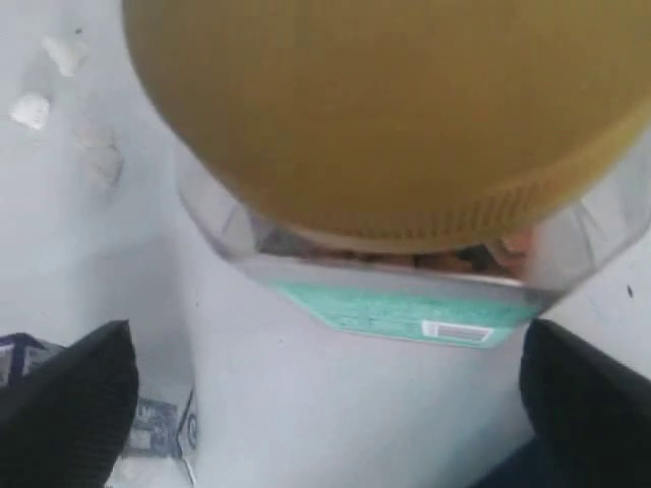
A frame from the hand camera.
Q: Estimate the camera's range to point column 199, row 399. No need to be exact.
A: 22 centimetres.
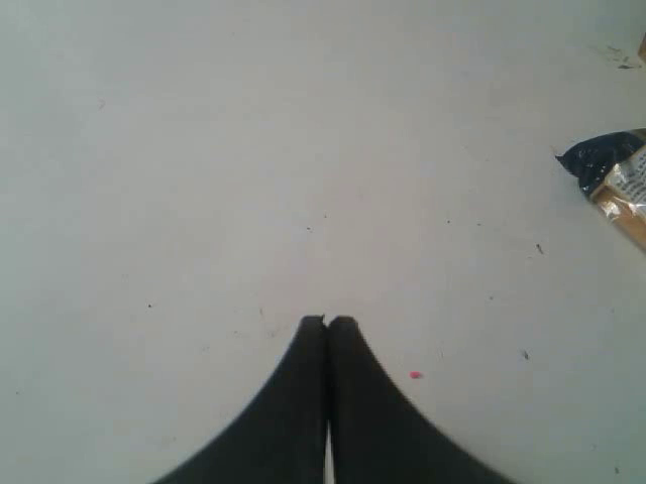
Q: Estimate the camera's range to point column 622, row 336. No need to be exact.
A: 25 centimetres.
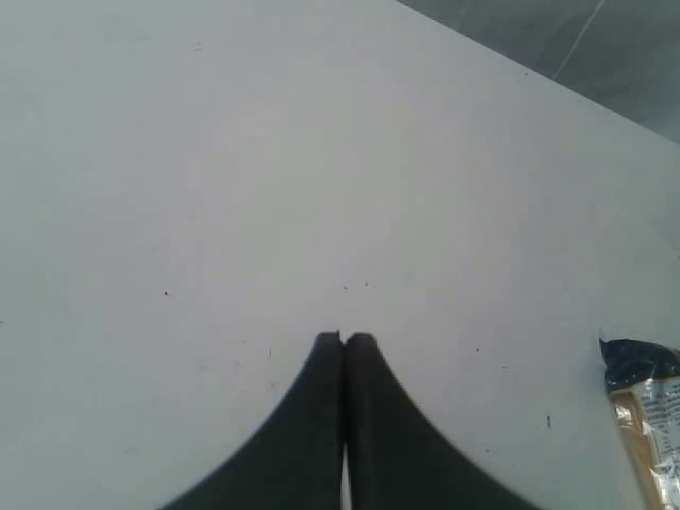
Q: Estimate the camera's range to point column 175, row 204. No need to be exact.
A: 32 centimetres.
